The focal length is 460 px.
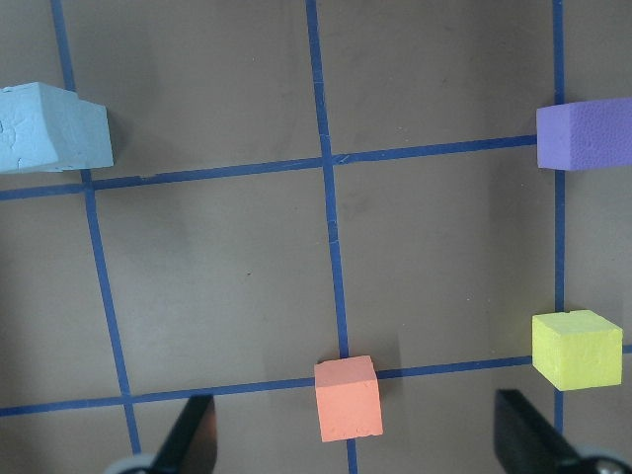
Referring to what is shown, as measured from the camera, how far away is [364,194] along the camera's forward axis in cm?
47.0

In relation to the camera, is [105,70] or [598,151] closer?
[598,151]

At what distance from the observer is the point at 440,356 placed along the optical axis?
0.503 metres

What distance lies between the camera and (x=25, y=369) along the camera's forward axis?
0.500 metres

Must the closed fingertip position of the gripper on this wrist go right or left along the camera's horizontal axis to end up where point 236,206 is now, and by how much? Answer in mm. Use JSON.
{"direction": "left", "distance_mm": 95}

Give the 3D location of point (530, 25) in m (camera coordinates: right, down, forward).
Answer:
(0.206, -0.205, 0.442)

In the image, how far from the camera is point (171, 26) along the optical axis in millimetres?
439

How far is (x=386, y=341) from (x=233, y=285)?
175 mm

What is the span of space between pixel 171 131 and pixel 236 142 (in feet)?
0.214

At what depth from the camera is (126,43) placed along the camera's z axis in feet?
1.448

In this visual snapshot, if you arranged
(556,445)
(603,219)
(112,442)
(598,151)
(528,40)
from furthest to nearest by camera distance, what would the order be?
(112,442) > (603,219) > (528,40) > (598,151) > (556,445)

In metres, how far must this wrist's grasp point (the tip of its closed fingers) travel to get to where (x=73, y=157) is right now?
0.326

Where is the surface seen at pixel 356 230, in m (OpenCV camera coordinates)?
(0.040, -0.007, 0.477)

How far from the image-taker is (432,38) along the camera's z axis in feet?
1.455

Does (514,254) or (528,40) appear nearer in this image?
(528,40)

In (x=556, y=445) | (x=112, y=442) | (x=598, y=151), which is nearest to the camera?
(x=556, y=445)

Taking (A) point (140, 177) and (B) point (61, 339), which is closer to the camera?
(A) point (140, 177)

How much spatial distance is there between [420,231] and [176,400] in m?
0.324

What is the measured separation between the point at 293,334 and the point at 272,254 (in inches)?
3.59

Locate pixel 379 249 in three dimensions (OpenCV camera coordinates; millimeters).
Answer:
(64, 13, 480)

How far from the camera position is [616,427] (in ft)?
1.707

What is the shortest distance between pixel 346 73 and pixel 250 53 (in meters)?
0.095

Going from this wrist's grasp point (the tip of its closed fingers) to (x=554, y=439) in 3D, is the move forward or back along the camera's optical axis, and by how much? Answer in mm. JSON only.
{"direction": "back", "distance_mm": 47}

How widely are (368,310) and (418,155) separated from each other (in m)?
0.170

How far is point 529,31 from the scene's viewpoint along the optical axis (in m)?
0.443

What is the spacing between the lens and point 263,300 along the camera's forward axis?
48.9cm

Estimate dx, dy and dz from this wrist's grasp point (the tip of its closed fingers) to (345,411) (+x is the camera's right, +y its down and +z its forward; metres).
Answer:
(0.014, 0.111, 0.285)
